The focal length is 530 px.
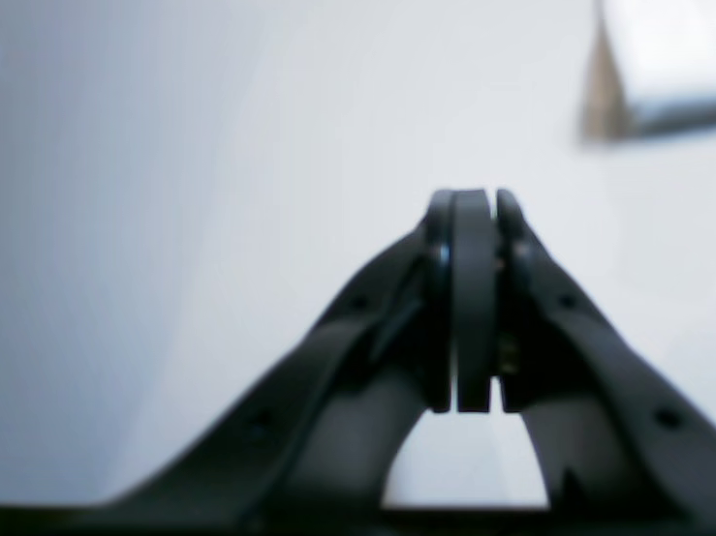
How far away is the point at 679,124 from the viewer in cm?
14.7

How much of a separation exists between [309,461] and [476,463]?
0.343ft

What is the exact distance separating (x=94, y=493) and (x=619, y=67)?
257 millimetres

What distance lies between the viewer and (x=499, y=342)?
0.096 meters

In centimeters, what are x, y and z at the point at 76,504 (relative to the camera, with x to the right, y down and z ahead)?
(-10.9, 9.4, 24.0)

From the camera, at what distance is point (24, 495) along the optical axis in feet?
0.847

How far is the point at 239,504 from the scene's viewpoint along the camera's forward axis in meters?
0.056

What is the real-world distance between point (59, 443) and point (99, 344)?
4.3 cm

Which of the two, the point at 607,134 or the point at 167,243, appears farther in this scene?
the point at 167,243

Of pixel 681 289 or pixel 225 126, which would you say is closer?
pixel 681 289

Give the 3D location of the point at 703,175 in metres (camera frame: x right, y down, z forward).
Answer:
(0.103, -0.028, 0.140)

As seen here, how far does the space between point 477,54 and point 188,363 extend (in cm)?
16.7

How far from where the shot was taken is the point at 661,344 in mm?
133

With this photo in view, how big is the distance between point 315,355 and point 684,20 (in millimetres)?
165

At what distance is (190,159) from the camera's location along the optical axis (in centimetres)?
26.9

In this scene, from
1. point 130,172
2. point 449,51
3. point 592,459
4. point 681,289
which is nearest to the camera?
point 592,459

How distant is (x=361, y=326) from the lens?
8.3 centimetres

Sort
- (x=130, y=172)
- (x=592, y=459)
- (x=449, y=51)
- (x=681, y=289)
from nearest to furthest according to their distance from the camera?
(x=592, y=459)
(x=681, y=289)
(x=449, y=51)
(x=130, y=172)

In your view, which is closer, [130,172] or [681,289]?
[681,289]

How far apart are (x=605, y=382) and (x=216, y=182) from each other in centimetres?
21.7

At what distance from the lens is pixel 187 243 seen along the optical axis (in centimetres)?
25.3

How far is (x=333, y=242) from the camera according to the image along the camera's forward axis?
208 millimetres

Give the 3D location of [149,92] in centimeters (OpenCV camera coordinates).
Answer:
(-10.7, -9.4, 30.5)
